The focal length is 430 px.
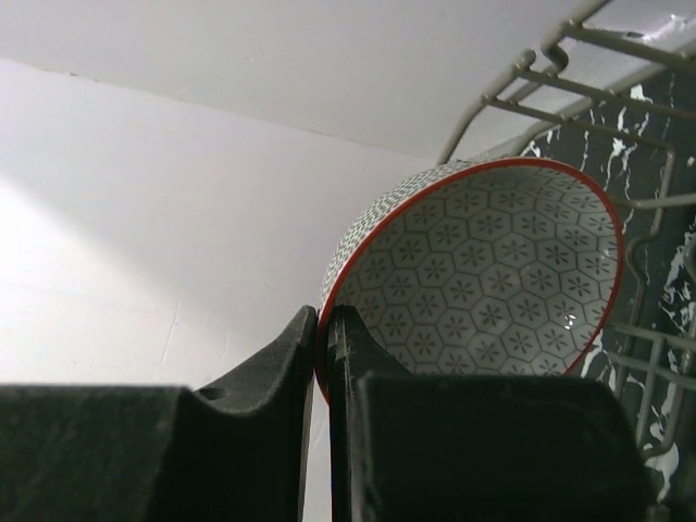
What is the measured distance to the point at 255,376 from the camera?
0.287 feet

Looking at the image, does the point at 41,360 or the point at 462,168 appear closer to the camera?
the point at 462,168

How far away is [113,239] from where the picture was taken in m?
0.588

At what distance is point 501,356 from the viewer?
0.182 m

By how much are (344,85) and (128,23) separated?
197mm

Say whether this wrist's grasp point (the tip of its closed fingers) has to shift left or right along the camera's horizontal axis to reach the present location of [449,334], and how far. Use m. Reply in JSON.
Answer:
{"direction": "right", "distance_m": 0.051}

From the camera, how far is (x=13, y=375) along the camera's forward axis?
0.600m

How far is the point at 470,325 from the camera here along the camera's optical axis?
0.184m

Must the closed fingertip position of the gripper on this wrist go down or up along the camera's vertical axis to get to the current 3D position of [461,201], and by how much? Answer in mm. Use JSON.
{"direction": "up", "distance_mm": 41}

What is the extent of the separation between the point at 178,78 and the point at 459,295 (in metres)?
0.453

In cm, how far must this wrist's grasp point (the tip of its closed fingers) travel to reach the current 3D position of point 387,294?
3.6

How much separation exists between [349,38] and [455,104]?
0.119 metres

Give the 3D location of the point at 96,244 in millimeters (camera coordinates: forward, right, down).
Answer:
(587, -350, -29)

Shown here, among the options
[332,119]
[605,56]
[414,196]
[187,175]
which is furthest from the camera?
[187,175]

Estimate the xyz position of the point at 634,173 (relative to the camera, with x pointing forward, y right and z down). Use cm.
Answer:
(21.6, 14.6, -4.7)

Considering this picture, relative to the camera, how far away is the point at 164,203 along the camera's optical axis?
0.586 m

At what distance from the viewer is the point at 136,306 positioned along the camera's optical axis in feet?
1.968

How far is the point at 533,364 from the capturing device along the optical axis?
0.178 meters

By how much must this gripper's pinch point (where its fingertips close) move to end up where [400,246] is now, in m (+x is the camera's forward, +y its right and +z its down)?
(0.022, 0.029, -0.024)

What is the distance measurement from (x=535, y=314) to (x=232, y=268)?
0.487 m

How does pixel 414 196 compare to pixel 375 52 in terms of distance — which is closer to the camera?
pixel 414 196

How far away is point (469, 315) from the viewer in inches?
7.23

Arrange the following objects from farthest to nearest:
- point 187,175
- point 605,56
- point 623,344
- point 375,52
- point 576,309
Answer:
point 187,175 > point 375,52 > point 605,56 > point 623,344 > point 576,309

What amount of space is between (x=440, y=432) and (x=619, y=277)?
164 mm

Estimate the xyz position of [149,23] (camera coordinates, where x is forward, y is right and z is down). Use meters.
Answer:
(0.364, -0.171, -0.208)

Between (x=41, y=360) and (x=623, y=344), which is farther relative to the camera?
(x=41, y=360)

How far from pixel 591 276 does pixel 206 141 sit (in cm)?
53.1
